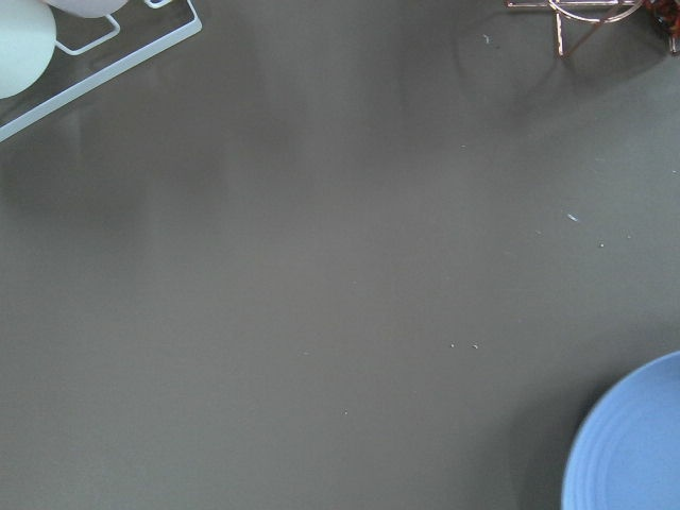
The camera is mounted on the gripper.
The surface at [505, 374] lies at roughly 38 cm from the camera.
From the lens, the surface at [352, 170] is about 38 cm away.
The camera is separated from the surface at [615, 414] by 36 cm.
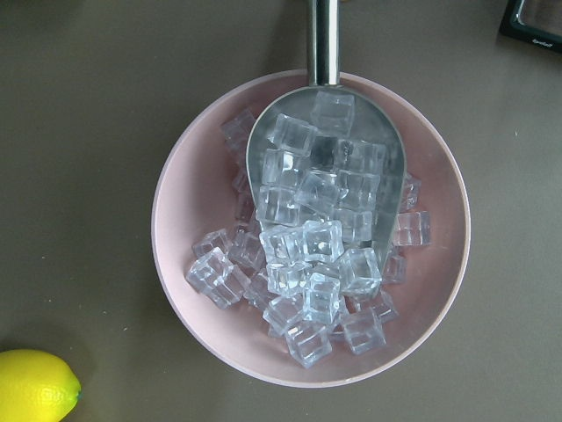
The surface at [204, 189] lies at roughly 31 cm from the camera.
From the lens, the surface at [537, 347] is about 35 cm away.
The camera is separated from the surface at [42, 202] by 36 cm.
